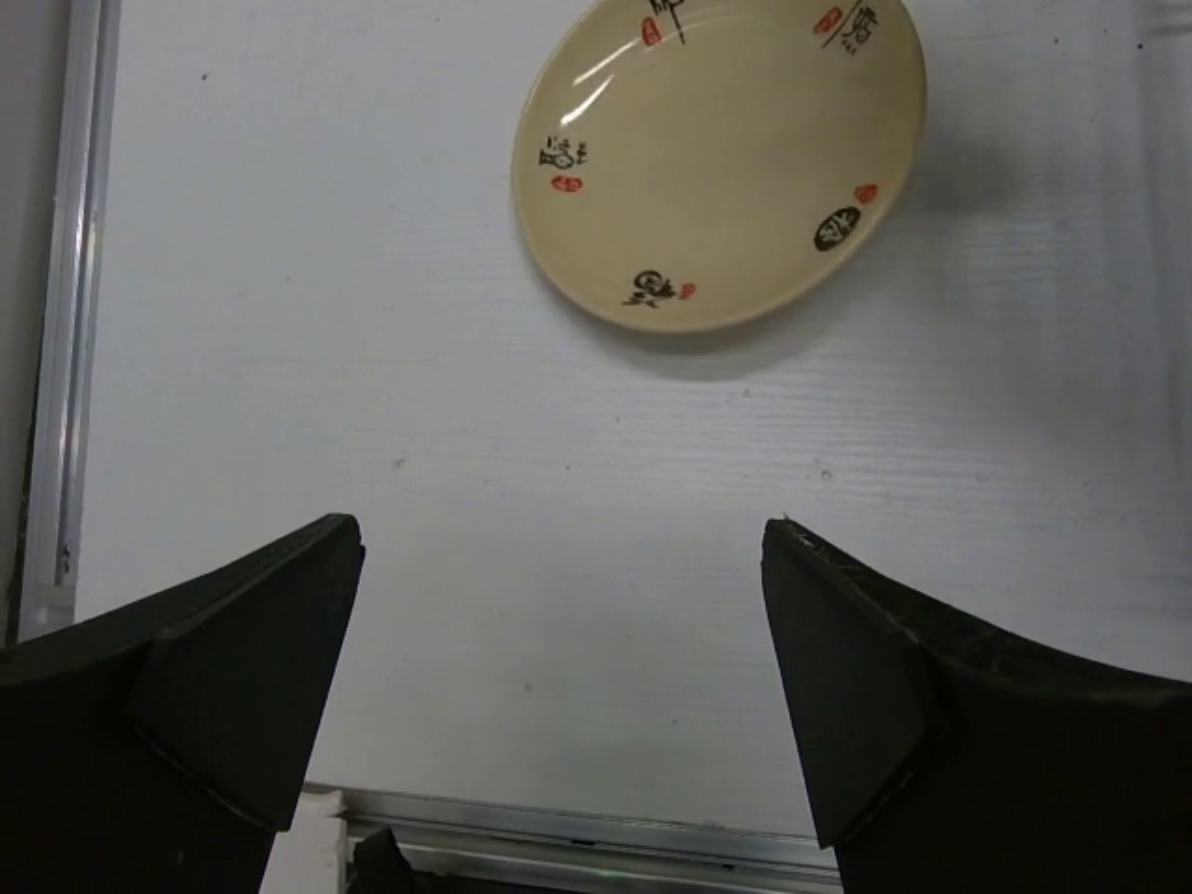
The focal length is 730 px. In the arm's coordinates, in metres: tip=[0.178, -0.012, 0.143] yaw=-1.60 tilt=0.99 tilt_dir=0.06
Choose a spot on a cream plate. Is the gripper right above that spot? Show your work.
Cream plate: pixel (714, 149)
Where the gripper would land: (622, 532)
Gap right in the picture ≈ 0.038 m
Gap up in the picture ≈ 0.150 m
Picture right, in the arm's axes = (cos(yaw), sin(yaw)) = (cos(-1.60), sin(-1.60)) = (-0.029, -1.000)
Picture up, in the arm's axes = (-sin(yaw), cos(yaw)) = (1.000, -0.029)
Move = gap right · picture right + gap up · picture up = 0.038 · (-0.029, -1.000) + 0.150 · (1.000, -0.029) = (0.149, -0.042) m
Target = tip + move = (0.178, -0.012) + (0.149, -0.042) = (0.327, -0.054) m
Distance to move = √(0.149² + (-0.042)²) = 0.155 m
Lined up (within 0.02 m)? 0.155 ≥ 0.02, so no
